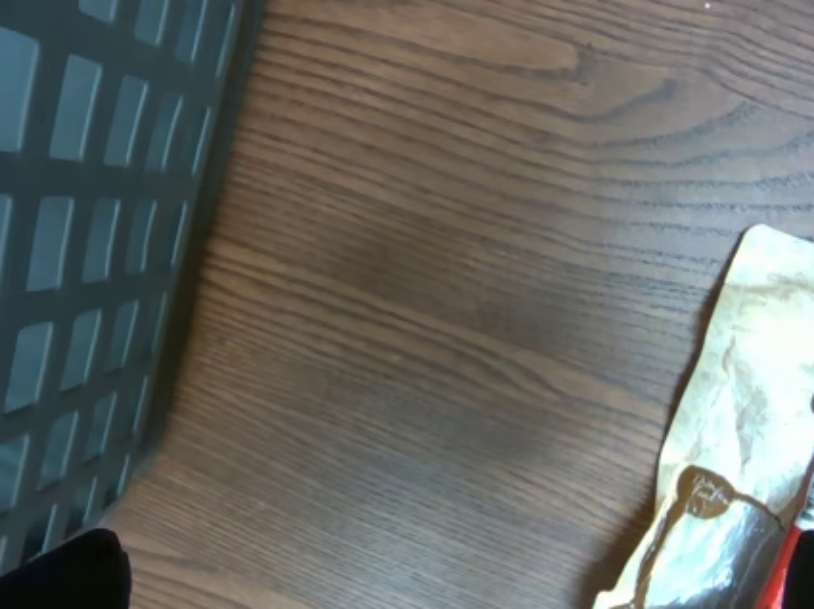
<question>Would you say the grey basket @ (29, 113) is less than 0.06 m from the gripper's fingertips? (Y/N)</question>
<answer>N</answer>
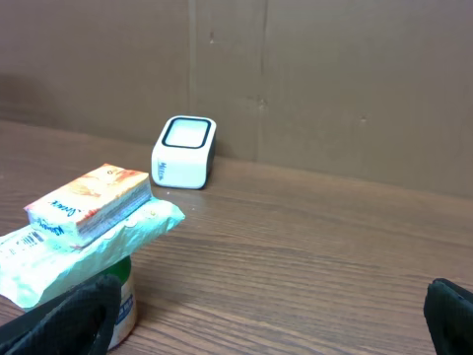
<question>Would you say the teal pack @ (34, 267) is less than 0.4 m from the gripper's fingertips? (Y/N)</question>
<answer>Y</answer>
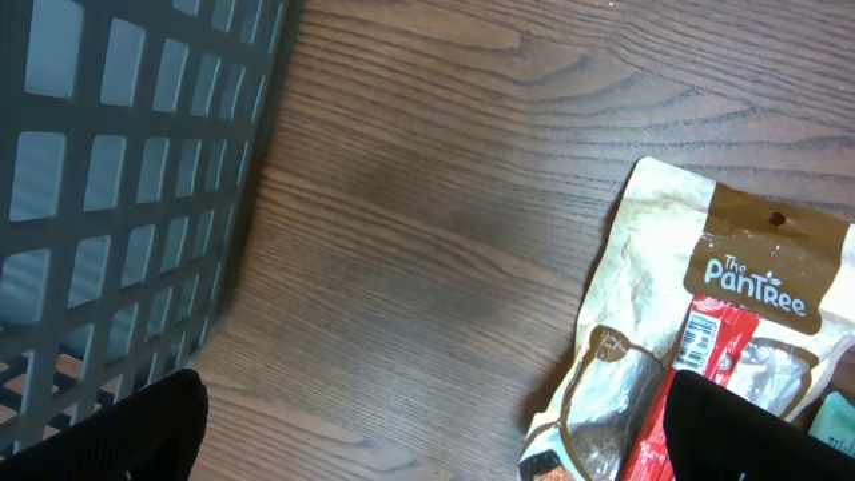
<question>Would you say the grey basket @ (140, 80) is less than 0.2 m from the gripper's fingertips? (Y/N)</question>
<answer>Y</answer>
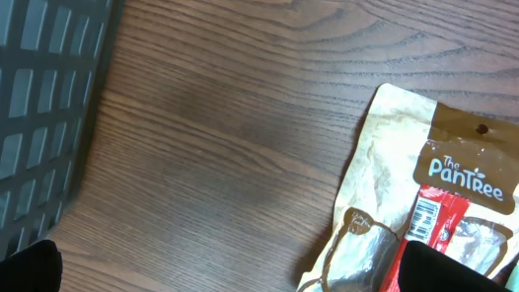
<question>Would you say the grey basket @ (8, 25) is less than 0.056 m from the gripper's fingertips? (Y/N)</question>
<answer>N</answer>
